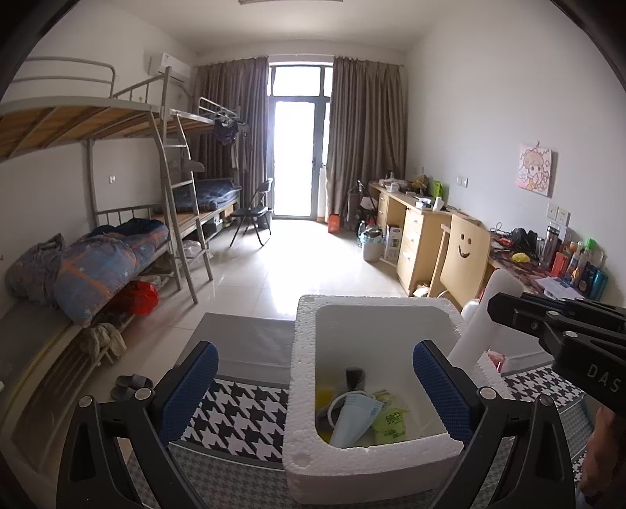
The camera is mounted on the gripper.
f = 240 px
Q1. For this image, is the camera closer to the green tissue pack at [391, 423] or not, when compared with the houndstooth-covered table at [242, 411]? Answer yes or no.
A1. Yes.

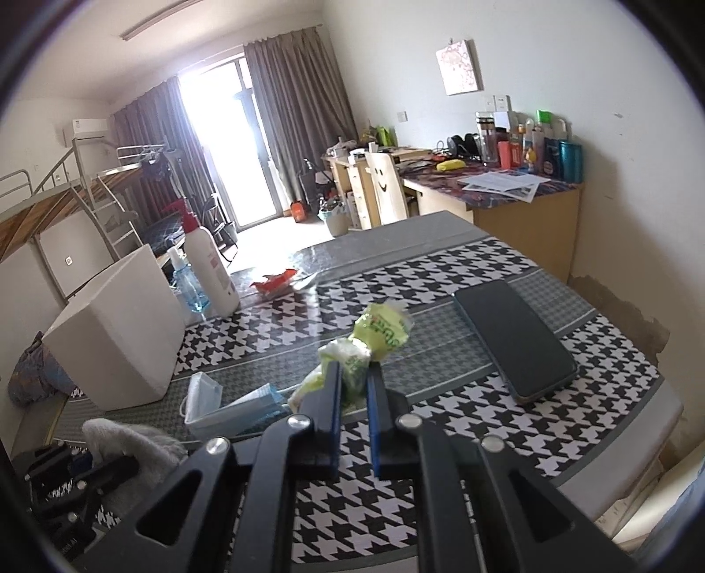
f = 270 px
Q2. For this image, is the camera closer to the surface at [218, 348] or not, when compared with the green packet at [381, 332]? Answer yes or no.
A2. No.

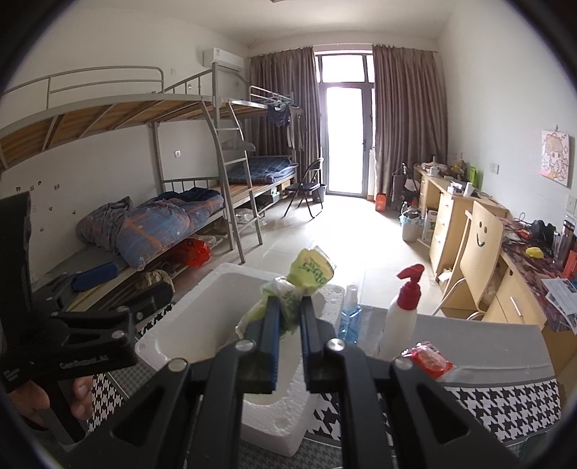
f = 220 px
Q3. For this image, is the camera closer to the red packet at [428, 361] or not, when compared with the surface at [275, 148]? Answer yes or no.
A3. Yes.

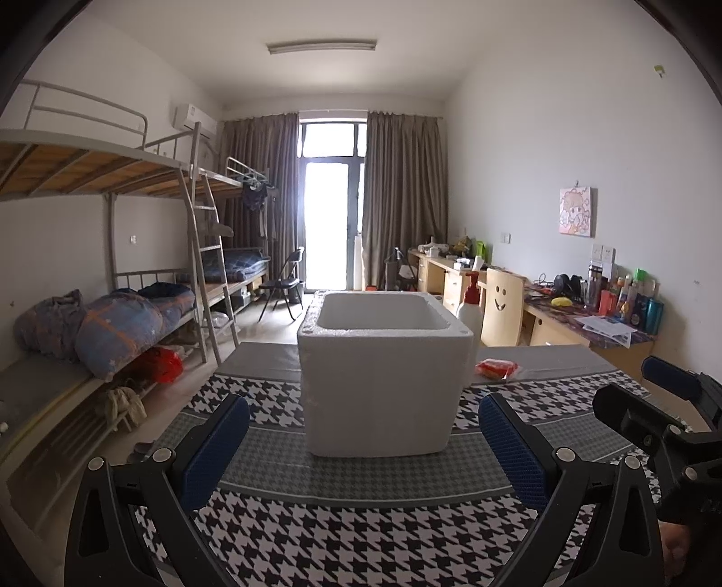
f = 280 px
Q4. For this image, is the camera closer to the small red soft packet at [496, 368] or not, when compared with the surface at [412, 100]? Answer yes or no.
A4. Yes.

